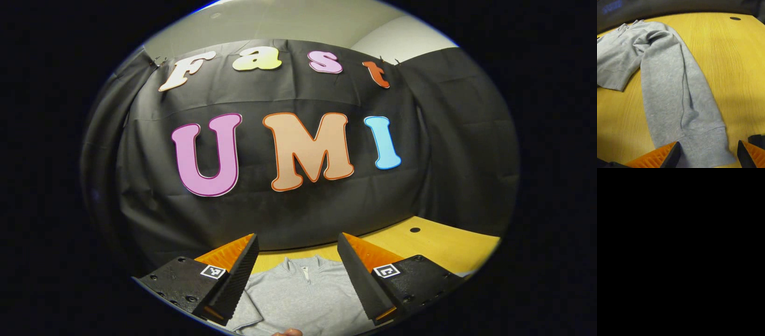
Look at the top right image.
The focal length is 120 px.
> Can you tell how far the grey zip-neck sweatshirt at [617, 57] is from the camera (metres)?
Approximately 0.335m.
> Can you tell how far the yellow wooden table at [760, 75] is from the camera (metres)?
Approximately 0.215m.
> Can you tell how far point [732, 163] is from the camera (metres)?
Approximately 0.116m.
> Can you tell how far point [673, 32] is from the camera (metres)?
Approximately 0.365m.
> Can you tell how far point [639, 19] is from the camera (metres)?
Approximately 0.666m.
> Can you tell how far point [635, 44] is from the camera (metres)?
Approximately 0.325m.
